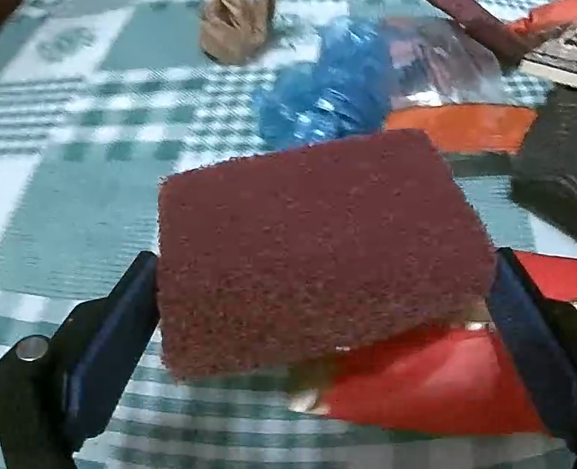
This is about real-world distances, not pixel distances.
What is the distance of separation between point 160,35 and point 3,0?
30.2cm

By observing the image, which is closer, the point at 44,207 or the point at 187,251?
the point at 187,251

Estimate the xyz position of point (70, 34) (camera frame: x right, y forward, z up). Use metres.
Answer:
(-0.162, 0.282, 0.136)

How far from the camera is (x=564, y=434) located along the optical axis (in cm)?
6.7

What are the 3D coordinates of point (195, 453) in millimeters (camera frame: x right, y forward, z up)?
(-31, 137, -73)

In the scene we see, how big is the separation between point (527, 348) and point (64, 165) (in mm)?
212

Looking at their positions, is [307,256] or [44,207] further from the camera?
[44,207]

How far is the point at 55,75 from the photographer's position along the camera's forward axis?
0.833ft

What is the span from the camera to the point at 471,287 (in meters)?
0.102

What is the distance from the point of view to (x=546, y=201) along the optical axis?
0.169 m

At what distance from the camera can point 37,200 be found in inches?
7.77

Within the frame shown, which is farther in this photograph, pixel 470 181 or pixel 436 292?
pixel 470 181

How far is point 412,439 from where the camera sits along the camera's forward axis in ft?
0.446

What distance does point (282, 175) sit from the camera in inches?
5.01

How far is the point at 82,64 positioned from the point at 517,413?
0.295m

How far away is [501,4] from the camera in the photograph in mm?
289

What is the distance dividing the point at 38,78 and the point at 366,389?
0.859 ft

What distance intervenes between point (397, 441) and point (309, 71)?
6.03 inches

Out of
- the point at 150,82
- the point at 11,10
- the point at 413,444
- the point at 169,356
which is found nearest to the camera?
the point at 169,356

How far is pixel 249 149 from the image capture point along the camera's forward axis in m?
0.212

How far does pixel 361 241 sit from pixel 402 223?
0.012m

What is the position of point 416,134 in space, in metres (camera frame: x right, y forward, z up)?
(0.039, 0.134, 0.030)

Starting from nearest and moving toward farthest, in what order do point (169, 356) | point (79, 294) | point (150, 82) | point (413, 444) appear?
point (169, 356)
point (413, 444)
point (79, 294)
point (150, 82)
